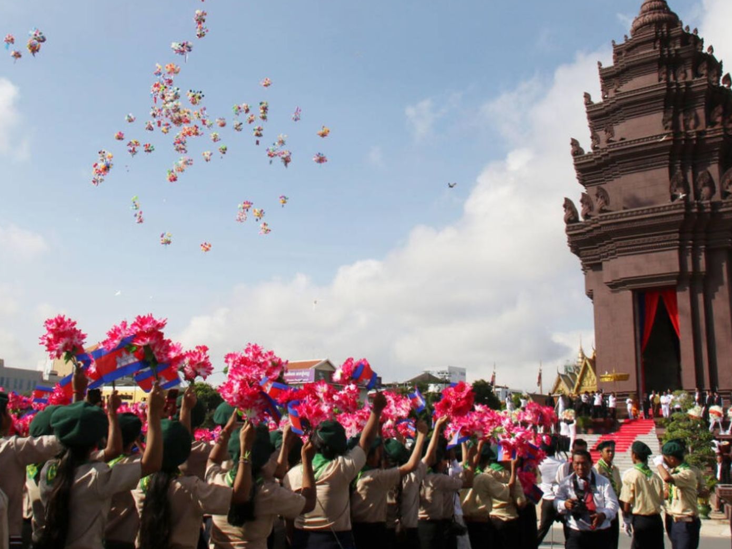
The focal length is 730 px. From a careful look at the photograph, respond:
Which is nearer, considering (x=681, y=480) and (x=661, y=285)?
(x=681, y=480)

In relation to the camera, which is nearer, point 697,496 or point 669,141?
point 697,496

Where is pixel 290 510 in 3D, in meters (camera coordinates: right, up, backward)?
(-0.48, -1.50, -4.60)

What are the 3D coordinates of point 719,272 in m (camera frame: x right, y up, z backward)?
(14.72, 0.08, -30.57)

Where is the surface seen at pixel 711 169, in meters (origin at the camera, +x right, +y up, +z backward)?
(14.84, 4.52, -31.58)

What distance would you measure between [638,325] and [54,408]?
3012 cm

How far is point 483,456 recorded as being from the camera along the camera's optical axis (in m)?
8.47

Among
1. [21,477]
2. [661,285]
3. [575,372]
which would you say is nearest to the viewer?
[21,477]

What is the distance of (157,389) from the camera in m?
3.96

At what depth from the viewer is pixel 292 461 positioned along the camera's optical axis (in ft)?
18.8

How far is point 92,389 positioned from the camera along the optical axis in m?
5.10

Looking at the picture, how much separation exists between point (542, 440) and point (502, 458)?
207 centimetres

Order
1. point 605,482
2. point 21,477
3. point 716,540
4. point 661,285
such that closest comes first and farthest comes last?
point 21,477, point 605,482, point 716,540, point 661,285

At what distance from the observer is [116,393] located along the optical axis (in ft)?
14.0

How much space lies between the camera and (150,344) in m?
4.66

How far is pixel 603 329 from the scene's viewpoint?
32080 mm

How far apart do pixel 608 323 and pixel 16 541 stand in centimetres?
3089

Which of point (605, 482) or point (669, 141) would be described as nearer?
point (605, 482)

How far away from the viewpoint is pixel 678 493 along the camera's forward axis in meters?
8.16

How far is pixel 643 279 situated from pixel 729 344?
4.14 m

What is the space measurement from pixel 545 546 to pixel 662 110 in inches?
1016

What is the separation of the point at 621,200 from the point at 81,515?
105 ft

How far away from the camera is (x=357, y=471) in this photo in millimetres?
5363
